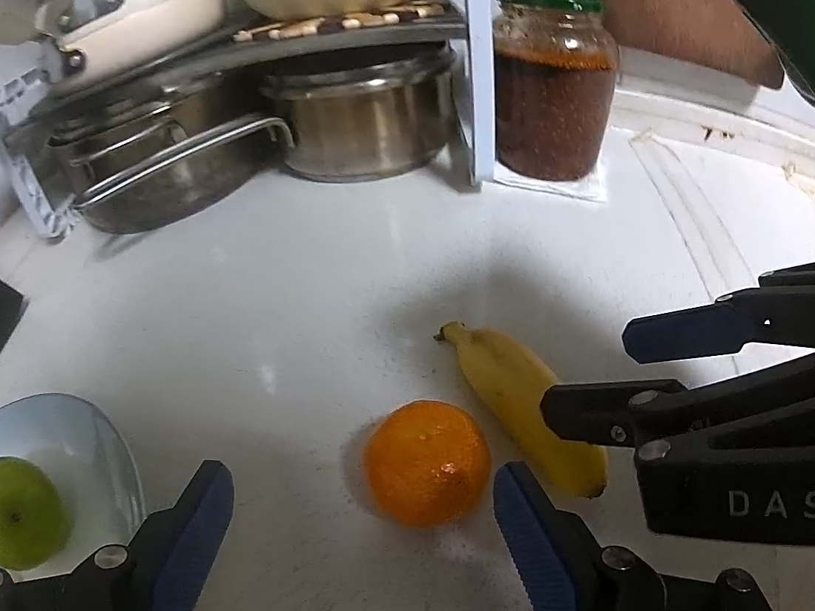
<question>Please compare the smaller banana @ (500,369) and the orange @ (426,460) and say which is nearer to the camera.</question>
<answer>orange</answer>
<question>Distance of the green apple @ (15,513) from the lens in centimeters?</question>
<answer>13.7</answer>
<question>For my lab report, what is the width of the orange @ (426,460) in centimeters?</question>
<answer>4.3</answer>
